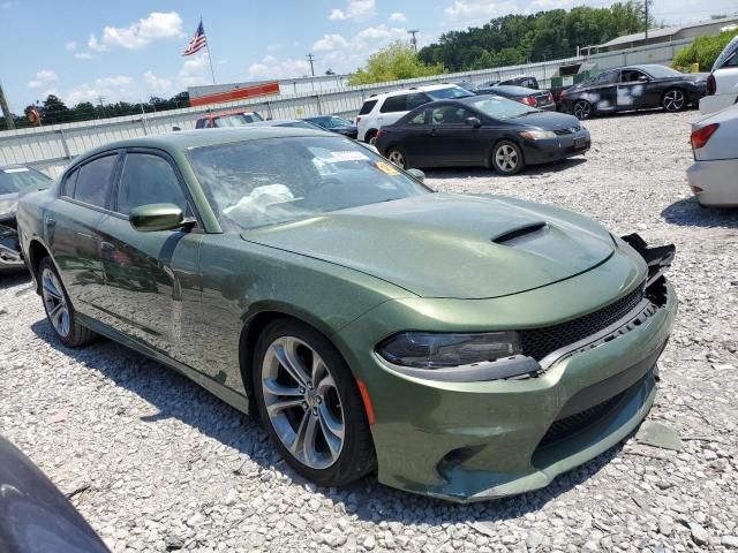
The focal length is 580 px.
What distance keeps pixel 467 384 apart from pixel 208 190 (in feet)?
5.84

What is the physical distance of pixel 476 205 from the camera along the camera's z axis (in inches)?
124

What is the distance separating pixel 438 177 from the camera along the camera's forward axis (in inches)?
449

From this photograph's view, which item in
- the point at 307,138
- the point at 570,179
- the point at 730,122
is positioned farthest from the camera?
the point at 570,179

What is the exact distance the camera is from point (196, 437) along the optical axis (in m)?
3.12

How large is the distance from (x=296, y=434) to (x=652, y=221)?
501cm

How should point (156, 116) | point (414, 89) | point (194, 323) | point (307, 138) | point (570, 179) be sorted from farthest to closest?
point (156, 116) → point (414, 89) → point (570, 179) → point (307, 138) → point (194, 323)

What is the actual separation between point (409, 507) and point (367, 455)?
306 mm

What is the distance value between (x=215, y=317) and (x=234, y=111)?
2662 cm

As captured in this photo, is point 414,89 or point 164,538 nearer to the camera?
point 164,538

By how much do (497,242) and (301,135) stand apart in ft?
5.77

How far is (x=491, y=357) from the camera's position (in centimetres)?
208

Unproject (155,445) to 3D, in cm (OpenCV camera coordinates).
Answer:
(-115, 91, 312)

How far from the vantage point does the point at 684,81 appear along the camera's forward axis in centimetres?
1543

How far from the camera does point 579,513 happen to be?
7.34 feet

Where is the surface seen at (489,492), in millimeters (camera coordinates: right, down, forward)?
(436, 781, 2088)

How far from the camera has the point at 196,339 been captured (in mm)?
2979

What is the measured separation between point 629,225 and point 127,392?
200 inches

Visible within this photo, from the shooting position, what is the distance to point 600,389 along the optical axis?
7.17ft

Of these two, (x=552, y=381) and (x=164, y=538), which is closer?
(x=552, y=381)

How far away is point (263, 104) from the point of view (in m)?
28.2

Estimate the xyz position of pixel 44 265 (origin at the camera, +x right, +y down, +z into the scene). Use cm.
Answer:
(-265, -9, 471)
